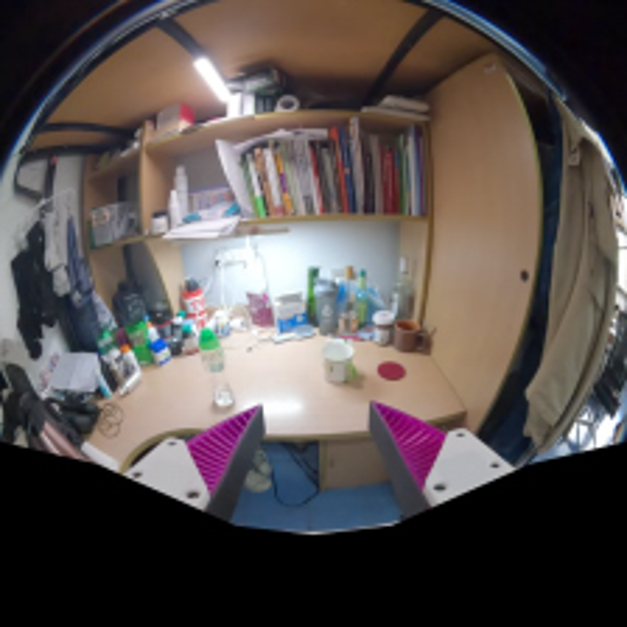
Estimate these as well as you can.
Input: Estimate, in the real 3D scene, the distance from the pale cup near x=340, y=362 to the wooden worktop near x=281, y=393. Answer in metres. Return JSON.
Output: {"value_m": 0.192}
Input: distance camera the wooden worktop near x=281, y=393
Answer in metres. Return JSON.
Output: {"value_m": 0.679}
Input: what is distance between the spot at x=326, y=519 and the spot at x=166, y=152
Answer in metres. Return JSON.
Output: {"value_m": 1.757}
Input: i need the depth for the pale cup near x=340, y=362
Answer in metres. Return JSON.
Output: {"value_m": 0.669}
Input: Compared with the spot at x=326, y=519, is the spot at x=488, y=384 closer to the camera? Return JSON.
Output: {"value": true}
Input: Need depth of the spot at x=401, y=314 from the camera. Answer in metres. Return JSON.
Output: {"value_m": 0.924}
